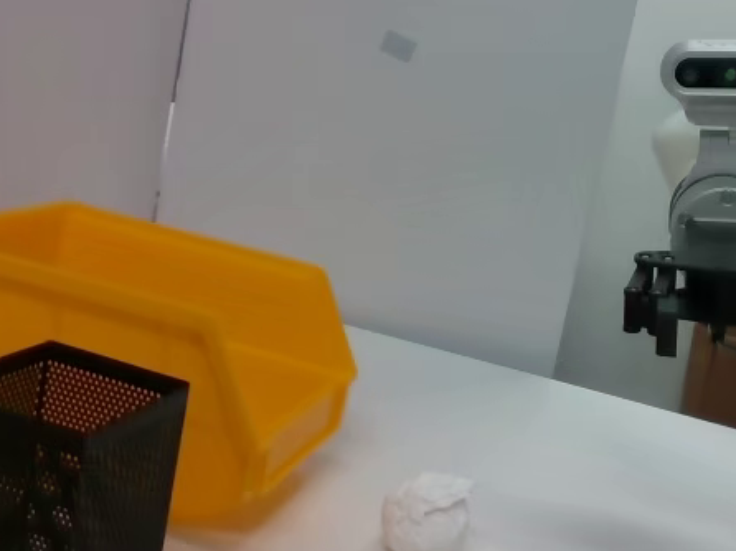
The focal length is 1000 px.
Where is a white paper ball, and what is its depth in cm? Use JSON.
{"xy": [426, 518], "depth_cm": 52.6}
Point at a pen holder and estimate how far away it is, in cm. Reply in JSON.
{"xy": [66, 480], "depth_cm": 36.4}
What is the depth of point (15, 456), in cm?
36.8
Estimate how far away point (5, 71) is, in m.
0.69
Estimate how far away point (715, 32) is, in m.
2.74
